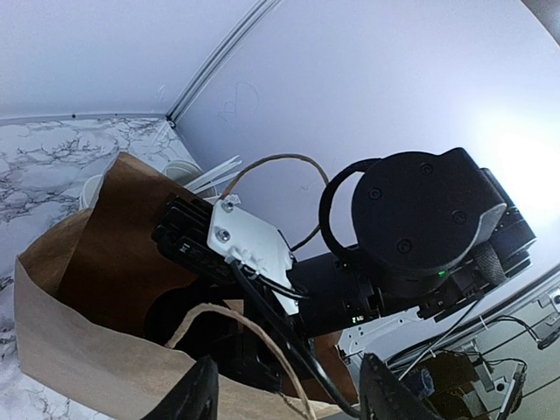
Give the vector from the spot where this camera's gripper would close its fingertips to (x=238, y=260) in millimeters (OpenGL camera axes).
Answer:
(-25, 31, -55)

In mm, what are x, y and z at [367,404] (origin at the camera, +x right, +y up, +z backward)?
(27, -61, -80)

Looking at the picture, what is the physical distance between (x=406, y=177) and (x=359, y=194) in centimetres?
2.3

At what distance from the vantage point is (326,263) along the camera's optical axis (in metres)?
0.189

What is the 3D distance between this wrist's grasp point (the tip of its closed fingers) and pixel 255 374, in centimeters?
7.9

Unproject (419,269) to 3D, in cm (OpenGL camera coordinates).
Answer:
(5.2, -2.1, -10.5)

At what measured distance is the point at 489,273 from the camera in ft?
0.491

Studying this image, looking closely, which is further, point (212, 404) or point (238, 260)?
point (238, 260)

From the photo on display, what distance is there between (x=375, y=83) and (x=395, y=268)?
635 mm

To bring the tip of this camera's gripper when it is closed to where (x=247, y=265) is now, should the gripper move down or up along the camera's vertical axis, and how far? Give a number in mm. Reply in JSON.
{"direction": "up", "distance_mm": 27}

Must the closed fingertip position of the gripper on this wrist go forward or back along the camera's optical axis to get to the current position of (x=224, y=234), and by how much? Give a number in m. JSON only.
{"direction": "forward", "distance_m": 0.056}

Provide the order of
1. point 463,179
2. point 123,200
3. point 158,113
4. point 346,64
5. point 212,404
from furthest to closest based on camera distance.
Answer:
1. point 158,113
2. point 346,64
3. point 123,200
4. point 463,179
5. point 212,404

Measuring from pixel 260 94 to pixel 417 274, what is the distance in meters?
0.742

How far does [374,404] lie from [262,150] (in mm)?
752

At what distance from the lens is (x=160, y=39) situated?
0.570 meters

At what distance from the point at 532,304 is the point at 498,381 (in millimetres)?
253

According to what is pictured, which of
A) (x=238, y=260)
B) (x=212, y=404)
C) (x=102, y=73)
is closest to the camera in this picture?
(x=212, y=404)

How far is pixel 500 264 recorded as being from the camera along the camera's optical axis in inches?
6.00

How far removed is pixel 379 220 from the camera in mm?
118

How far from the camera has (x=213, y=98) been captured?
2.661 feet

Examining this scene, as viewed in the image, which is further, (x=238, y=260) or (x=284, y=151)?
(x=284, y=151)

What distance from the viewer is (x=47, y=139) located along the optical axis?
1.492 feet

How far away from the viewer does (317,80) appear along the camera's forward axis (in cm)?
67.8

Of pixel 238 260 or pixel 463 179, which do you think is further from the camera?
pixel 238 260

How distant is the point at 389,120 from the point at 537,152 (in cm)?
37.1

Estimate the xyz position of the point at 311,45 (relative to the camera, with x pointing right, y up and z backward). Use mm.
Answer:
(67, 430, -660)

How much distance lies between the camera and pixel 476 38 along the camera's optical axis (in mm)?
494
